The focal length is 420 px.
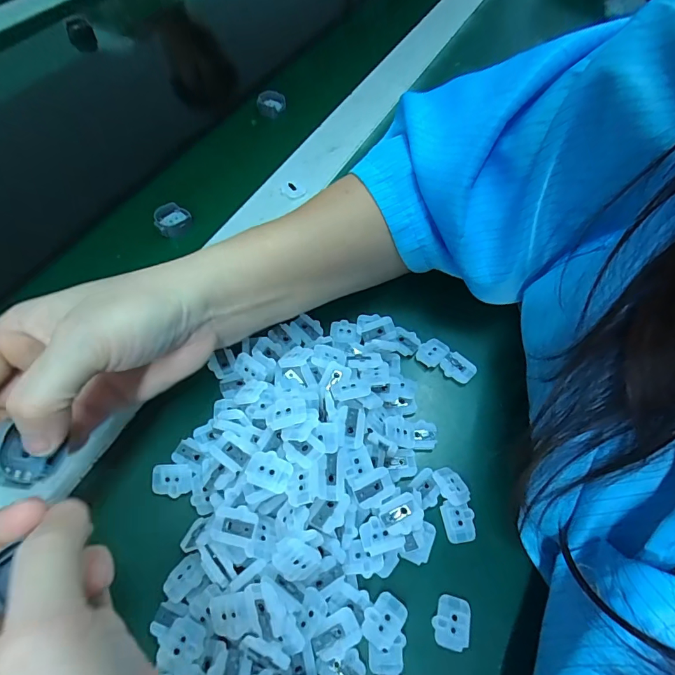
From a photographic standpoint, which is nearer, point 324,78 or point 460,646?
point 460,646

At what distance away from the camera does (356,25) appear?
1.918 ft

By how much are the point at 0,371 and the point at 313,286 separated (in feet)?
0.506

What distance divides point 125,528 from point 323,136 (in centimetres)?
35.8

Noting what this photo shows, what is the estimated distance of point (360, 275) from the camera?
0.265m

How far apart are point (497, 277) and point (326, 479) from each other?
0.158 m

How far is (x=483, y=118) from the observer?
0.234 meters

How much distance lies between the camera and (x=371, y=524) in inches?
8.61

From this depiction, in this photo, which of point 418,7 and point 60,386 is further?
point 418,7

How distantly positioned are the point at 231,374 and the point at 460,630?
0.605ft

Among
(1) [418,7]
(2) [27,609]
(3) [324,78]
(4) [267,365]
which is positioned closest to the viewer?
(2) [27,609]

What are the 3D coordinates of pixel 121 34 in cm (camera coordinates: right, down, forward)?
(-49.1, -68.8, 95.9)

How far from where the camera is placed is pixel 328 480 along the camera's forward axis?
0.212 metres

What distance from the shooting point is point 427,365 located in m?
0.282

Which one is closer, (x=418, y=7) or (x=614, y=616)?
(x=614, y=616)

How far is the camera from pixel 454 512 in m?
0.230

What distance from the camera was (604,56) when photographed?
193 mm

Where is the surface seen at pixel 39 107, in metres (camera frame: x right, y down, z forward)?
(-0.457, -0.352, 0.646)

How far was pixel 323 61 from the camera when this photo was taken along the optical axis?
23.31 inches

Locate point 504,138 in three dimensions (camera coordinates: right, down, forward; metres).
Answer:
(0.095, -0.113, 0.240)

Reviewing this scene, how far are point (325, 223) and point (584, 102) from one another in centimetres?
13.9

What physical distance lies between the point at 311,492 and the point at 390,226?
6.22 inches

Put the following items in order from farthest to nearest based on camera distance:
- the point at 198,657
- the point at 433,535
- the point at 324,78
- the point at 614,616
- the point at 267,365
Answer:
the point at 324,78 → the point at 267,365 → the point at 433,535 → the point at 198,657 → the point at 614,616
